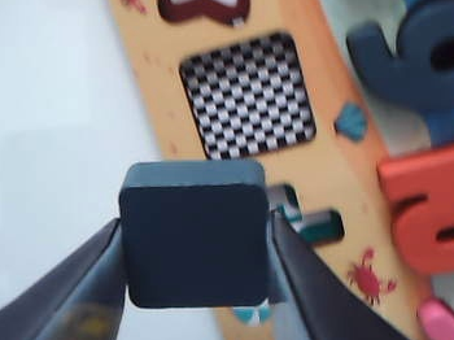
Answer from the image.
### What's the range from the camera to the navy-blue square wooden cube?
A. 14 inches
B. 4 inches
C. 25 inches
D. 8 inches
B

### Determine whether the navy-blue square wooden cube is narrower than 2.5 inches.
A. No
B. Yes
B

